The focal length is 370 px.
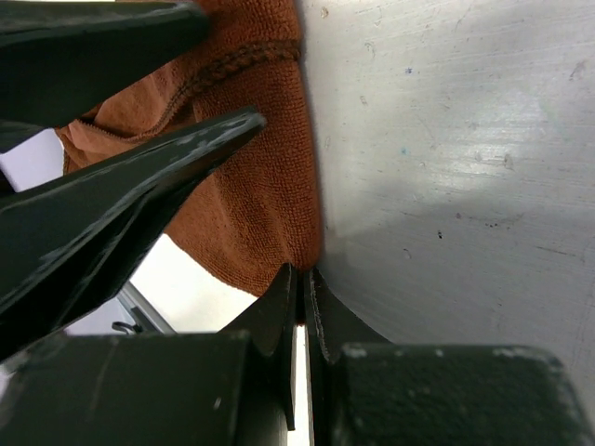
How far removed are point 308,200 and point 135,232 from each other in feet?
0.185

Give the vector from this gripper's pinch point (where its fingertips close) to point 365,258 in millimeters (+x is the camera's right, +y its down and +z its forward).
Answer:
(22, -8, -26)

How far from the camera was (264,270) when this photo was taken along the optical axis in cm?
15.2

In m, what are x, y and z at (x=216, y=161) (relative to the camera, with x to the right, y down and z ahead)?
(-0.025, -0.019, 0.103)

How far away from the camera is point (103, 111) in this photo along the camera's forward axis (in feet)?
0.682

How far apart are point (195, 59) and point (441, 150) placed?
0.268ft

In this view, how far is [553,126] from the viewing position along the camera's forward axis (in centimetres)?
6.9

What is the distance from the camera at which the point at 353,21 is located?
95 mm

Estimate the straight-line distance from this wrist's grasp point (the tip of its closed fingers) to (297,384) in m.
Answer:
0.081

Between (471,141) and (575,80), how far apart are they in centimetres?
2.2

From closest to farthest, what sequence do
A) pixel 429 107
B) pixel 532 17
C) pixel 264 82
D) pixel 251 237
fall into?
pixel 532 17 < pixel 429 107 < pixel 264 82 < pixel 251 237

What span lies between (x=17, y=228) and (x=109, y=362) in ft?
0.163

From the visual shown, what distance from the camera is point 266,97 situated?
11.5 centimetres

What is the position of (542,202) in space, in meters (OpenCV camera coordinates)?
(0.050, -0.006, 0.076)

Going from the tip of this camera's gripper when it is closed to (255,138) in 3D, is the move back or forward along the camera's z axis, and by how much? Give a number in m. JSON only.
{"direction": "back", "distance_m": 0.026}

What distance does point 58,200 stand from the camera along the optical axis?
7.0cm

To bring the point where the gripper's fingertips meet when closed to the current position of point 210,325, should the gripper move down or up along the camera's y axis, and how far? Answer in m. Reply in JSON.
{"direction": "down", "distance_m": 0.061}

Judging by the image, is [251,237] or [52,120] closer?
[52,120]

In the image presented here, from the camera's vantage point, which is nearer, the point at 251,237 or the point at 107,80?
the point at 107,80

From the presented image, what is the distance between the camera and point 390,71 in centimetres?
9.2

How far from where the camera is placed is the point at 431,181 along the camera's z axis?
0.094 metres

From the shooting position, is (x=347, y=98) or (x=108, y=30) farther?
(x=347, y=98)

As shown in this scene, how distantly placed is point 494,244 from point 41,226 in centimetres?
9.7

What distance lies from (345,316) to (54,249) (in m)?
0.064

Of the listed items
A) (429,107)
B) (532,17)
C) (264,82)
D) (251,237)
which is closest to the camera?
(532,17)

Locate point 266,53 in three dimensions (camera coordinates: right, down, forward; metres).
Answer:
(-0.011, -0.052, 0.108)

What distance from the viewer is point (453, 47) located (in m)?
0.078
